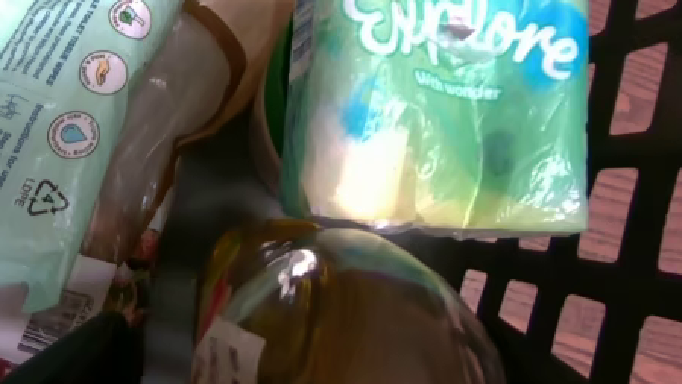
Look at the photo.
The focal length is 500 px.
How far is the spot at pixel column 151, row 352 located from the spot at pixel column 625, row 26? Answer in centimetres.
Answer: 18.8 centimetres
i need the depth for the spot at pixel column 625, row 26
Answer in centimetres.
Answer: 15.4 centimetres
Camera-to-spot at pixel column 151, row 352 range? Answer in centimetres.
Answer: 17.4 centimetres
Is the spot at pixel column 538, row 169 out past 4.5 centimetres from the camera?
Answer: yes
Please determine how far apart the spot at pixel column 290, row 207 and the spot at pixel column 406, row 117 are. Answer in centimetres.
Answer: 2.5 centimetres
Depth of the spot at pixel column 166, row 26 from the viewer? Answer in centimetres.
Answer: 14.4 centimetres
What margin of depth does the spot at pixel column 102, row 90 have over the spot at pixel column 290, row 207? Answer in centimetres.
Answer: 3.8 centimetres
